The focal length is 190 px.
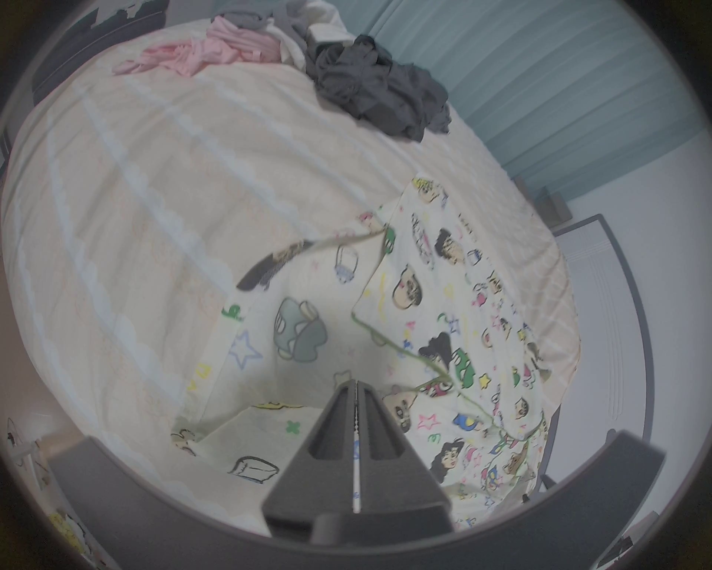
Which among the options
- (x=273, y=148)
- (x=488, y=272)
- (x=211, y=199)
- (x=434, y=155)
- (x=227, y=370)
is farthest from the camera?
(x=434, y=155)

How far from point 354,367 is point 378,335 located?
35mm

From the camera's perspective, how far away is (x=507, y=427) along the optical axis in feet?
0.732

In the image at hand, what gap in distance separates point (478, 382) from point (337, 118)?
41.1 cm

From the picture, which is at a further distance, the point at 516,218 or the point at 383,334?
the point at 516,218

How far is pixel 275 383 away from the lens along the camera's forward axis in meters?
0.117

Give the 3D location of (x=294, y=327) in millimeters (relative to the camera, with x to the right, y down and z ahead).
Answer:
(-44, 30, 134)

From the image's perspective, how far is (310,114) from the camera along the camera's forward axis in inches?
7.88

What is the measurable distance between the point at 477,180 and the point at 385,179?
0.404 m

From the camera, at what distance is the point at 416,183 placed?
0.241 metres

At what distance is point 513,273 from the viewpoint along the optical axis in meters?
0.378

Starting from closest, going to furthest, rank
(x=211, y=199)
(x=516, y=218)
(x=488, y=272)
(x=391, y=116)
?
(x=211, y=199), (x=391, y=116), (x=488, y=272), (x=516, y=218)

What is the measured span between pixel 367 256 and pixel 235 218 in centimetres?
11.8

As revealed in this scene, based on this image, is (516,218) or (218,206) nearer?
(218,206)

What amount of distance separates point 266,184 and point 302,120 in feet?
0.412

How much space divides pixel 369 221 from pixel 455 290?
0.460ft

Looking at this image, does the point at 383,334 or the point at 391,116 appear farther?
the point at 391,116

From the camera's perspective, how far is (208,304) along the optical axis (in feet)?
0.361

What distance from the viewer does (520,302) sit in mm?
351

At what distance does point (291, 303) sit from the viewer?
0.138m

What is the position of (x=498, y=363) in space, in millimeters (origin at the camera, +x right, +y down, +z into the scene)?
(217, 118, 235)

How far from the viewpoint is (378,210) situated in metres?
0.191

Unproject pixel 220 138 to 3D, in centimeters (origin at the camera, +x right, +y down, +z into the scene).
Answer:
(-13.4, -14.7, 13.6)
